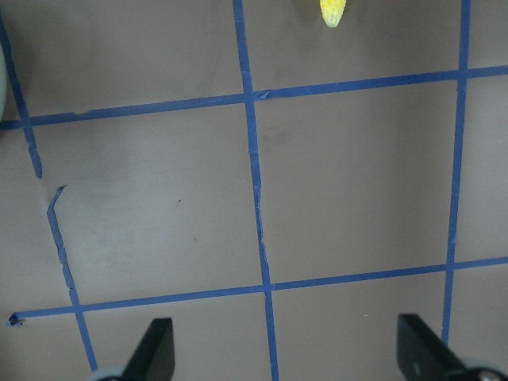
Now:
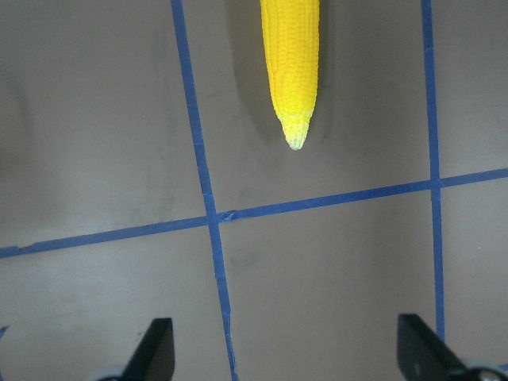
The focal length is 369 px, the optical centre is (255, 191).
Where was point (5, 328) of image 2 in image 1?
[63, 187]
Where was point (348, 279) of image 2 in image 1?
[370, 164]
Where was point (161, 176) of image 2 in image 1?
[204, 52]
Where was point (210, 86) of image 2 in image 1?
out of view
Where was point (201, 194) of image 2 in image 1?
[239, 71]
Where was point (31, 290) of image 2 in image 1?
[85, 155]
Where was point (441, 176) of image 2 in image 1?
[469, 67]
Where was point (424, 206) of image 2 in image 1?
[449, 96]
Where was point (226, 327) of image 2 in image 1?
[256, 201]
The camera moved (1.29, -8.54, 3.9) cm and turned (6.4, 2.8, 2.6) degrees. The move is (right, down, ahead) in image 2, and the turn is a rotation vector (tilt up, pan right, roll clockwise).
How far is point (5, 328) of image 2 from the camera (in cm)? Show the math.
Match in image 1: (63, 187)
Lens distortion: small
Corrected for the turn = (63, 187) rotated by (-6.4, -2.8, -2.6) degrees = (39, 238)
Shift in y = 238 - 328 = -90 px
Pixels from centre = 238 - 191 = 47 px
Depth = (focal length * move down - pixels from centre * move ahead) / shift = (369 * (-8.54) - 47 * 3.9) / (-90) = (-3151.26 - 183.3) / (-90) = -3334.56 / (-90) = 37.1 cm
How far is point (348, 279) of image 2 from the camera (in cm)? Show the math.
Match in image 1: (370, 164)
Lens distortion: small
Corrected for the turn = (370, 164) rotated by (-6.4, -2.8, -2.6) degrees = (350, 201)
Shift in y = 201 - 279 = -78 px
Pixels from centre = 201 - 191 = 10 px
Depth = (focal length * move down - pixels from centre * move ahead) / shift = (369 * (-8.54) - 10 * 3.9) / (-78) = (-3151.26 - 39) / (-78) = -3190.26 / (-78) = 40.9 cm
